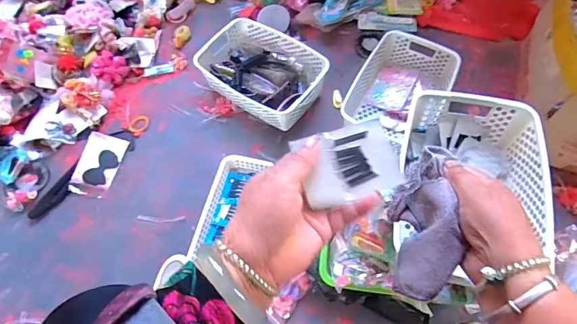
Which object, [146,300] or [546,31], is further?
[546,31]

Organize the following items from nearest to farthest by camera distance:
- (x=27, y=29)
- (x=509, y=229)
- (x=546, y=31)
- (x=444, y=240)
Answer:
1. (x=509, y=229)
2. (x=444, y=240)
3. (x=546, y=31)
4. (x=27, y=29)

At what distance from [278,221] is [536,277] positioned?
185 mm

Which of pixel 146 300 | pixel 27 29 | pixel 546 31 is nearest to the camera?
pixel 146 300

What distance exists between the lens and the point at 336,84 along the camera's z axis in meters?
0.996

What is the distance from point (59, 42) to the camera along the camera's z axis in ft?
3.268

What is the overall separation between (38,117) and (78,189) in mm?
237

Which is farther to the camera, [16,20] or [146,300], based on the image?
[16,20]

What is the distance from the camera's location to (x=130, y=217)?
85.6 centimetres

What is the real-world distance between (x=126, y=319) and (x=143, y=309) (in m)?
0.012

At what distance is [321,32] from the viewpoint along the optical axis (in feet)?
3.474

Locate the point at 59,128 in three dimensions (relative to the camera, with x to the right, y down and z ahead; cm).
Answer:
(-54.5, -7.9, 90.7)

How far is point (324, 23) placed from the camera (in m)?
1.040

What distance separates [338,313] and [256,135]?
454 millimetres

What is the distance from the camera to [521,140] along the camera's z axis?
61.1cm

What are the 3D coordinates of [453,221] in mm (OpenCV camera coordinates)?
(135, 49, 315)

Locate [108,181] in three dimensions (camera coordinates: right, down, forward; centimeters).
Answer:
(-41.7, 4.6, 88.5)

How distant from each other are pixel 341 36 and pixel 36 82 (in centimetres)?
79.3

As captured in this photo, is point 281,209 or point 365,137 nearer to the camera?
point 281,209

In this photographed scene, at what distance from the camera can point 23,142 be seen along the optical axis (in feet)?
3.011

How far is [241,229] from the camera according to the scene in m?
0.278

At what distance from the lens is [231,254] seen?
0.270 metres

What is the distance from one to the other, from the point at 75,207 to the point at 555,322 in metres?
0.891
